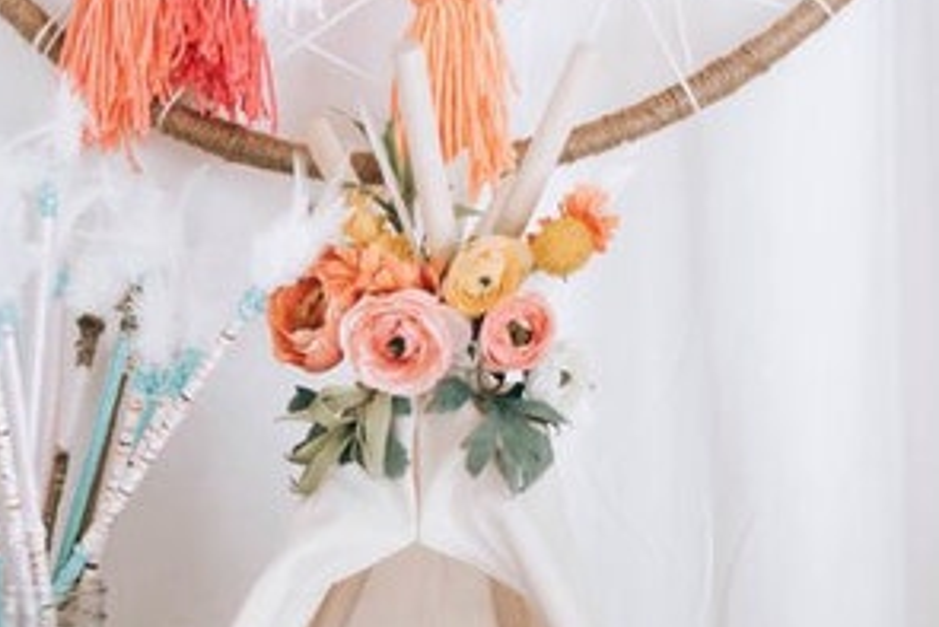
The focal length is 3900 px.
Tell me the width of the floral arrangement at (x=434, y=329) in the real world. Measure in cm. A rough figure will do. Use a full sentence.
The physical width of the floral arrangement at (x=434, y=329) comes out to 18 centimetres.
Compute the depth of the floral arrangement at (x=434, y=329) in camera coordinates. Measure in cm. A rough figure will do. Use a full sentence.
From where the picture was taken, the floral arrangement at (x=434, y=329) is about 189 centimetres away.
